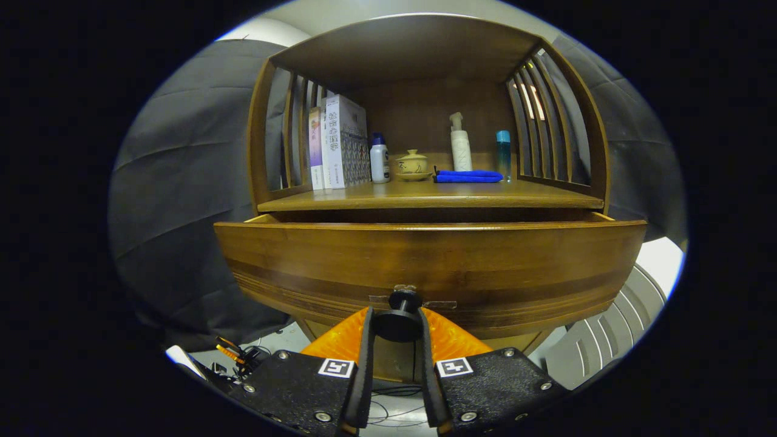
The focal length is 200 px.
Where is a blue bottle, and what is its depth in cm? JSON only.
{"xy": [503, 153], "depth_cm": 39.9}
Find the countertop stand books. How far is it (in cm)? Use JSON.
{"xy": [337, 142], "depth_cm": 37.2}
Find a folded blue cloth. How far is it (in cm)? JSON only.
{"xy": [468, 176], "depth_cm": 36.6}
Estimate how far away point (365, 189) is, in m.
0.347
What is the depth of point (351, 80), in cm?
42.2
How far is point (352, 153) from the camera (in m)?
0.434
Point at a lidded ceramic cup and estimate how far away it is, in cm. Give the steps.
Pixel: (412, 165)
Opposite edges: (397, 165), (428, 165)
Apparent size = 428 - 397 = 31 px
True size ≈ 7.1 cm
Distance from the camera = focal length * true size / apparent size = 200 * 7.1 / 31 = 45.8 cm
